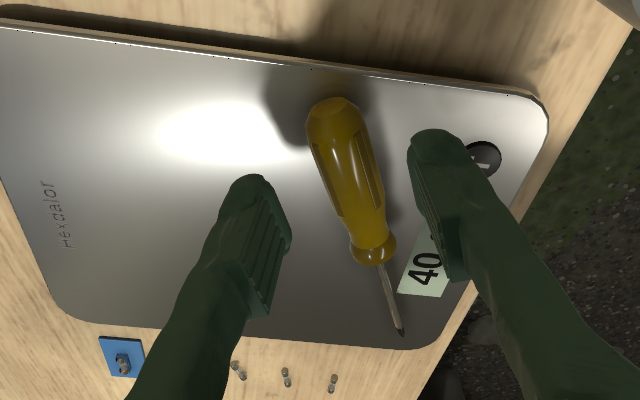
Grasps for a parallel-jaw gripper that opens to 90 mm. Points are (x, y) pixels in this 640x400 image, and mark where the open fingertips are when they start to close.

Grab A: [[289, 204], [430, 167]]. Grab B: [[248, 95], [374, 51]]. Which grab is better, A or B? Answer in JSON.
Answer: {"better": "A", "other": "slips"}

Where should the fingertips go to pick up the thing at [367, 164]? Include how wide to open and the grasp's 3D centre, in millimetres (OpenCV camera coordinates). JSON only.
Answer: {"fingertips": [[302, 190], [408, 164]], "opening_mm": 44, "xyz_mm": [14, -9, 165]}

